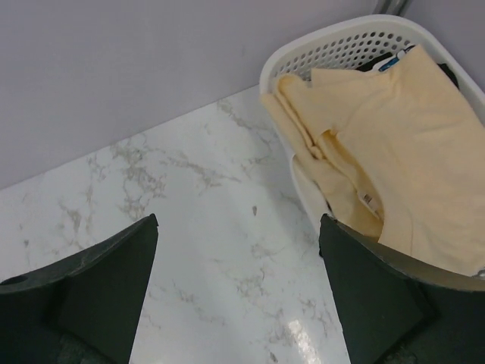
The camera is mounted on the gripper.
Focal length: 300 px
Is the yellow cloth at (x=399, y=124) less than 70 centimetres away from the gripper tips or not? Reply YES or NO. YES
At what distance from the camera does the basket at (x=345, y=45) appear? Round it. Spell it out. forty centimetres
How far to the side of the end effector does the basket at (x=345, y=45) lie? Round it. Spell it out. right: fifteen centimetres
